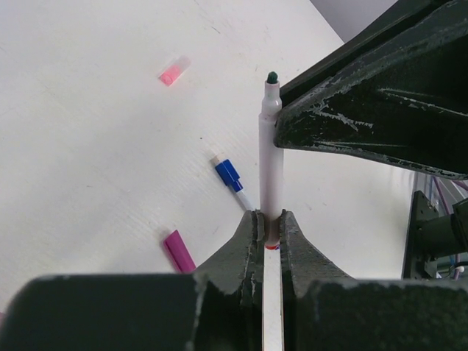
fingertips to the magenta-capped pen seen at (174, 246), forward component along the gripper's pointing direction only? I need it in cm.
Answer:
4.1 centimetres
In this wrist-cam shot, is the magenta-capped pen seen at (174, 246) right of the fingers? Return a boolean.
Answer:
False
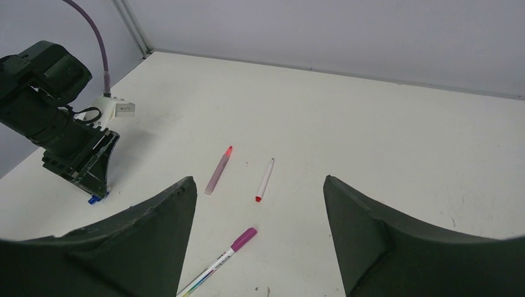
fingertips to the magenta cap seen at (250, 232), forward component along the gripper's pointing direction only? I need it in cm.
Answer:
7.3 centimetres
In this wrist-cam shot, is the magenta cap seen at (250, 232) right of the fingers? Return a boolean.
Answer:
False
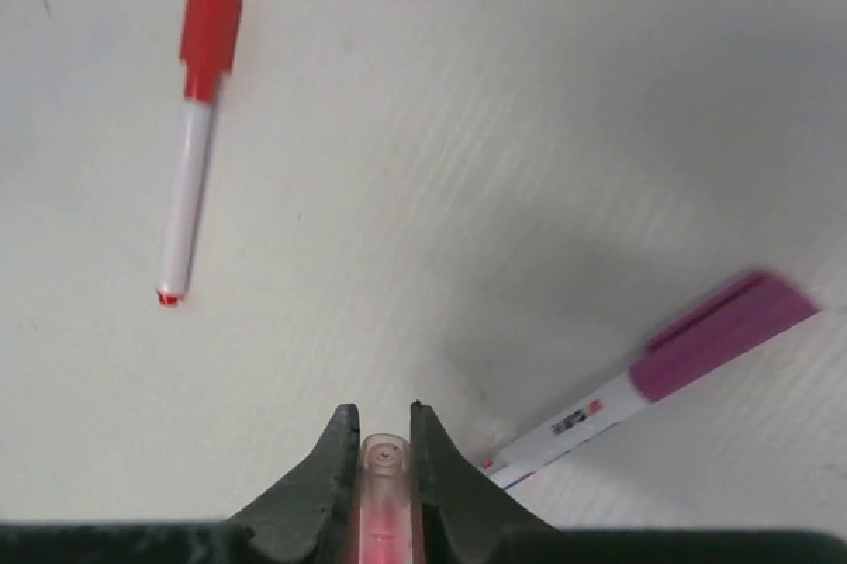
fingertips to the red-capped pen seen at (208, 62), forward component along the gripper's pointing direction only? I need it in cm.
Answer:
10.6 centimetres
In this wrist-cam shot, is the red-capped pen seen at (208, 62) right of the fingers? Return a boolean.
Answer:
False
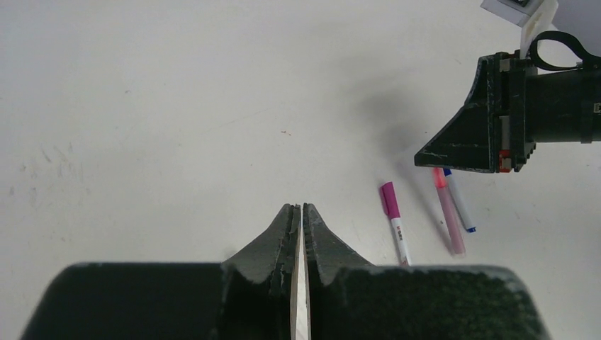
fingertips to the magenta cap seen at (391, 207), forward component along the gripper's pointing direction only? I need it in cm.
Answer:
10.2 centimetres
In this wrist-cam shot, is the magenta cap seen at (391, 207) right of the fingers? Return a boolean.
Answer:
True
